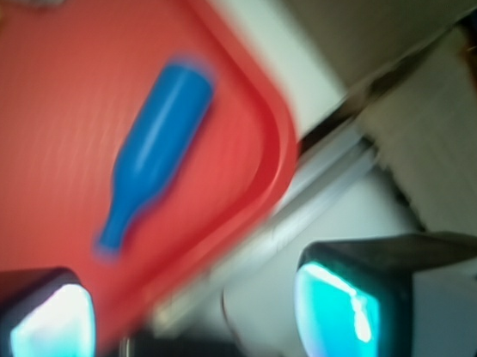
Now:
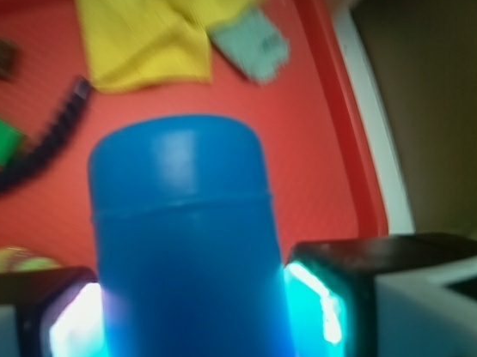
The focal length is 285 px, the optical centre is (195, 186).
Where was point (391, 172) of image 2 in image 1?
[283, 35]
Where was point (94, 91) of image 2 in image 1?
out of view
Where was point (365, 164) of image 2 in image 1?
[231, 34]
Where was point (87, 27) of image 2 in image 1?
out of view
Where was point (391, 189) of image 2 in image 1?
[290, 55]
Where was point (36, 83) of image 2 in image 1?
out of view
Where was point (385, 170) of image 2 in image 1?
[273, 35]
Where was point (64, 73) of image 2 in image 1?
out of view
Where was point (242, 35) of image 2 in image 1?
out of view
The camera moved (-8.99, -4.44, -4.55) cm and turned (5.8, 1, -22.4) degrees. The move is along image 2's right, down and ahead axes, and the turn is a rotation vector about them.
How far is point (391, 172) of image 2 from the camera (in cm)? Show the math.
Same point in image 1: (283, 35)
Lens distortion: too large to triangulate
Estimated depth: about 25.5 cm
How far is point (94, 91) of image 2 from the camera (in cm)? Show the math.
Same point in image 1: out of view, so can't triangulate
Estimated depth: about 22.6 cm
